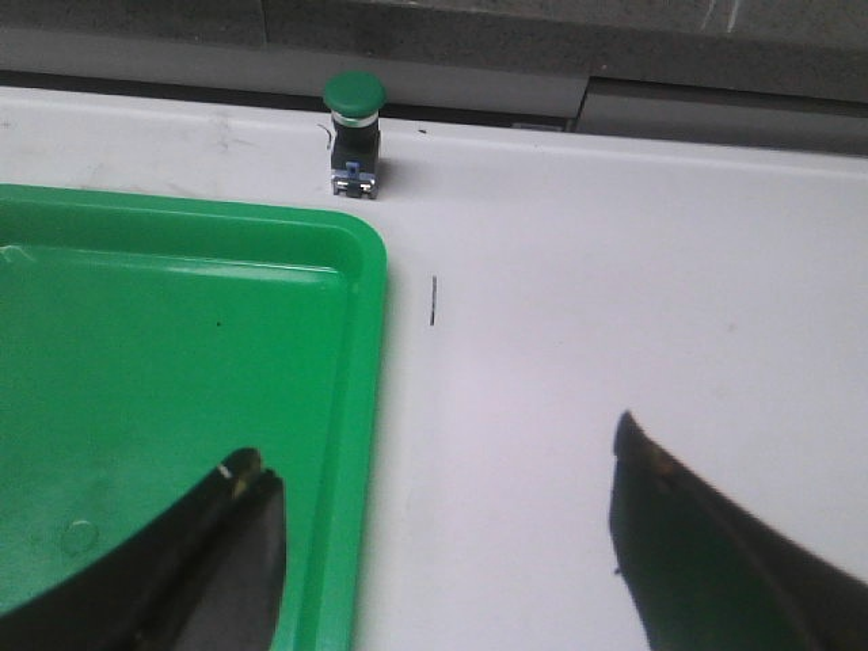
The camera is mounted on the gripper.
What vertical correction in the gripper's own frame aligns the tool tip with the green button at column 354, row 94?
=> up: 5.1 centimetres
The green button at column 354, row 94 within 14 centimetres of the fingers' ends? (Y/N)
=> N
